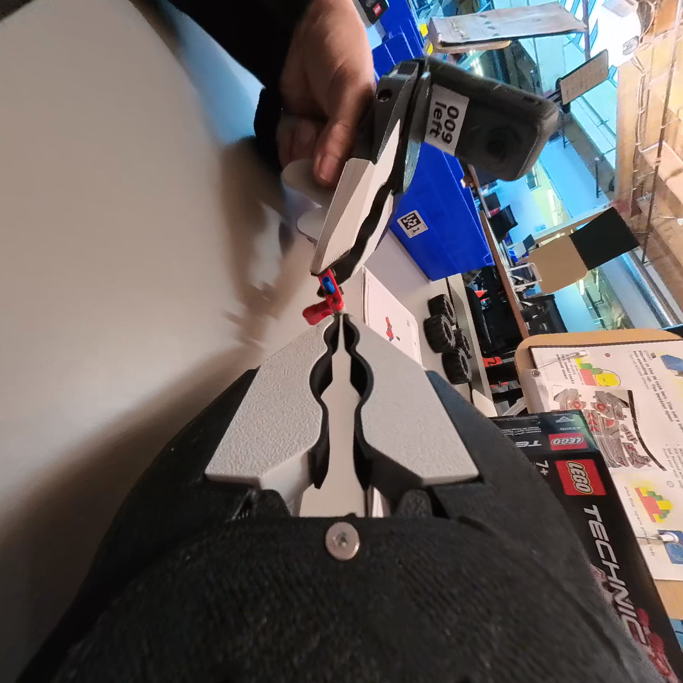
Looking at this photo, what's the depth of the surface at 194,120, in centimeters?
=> 18 centimeters
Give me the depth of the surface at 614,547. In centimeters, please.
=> 24 centimeters
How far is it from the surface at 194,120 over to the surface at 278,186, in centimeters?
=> 7 centimeters
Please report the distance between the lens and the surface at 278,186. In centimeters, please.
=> 23 centimeters
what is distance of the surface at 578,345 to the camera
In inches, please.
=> 18 inches
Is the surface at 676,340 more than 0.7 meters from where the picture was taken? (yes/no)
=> no
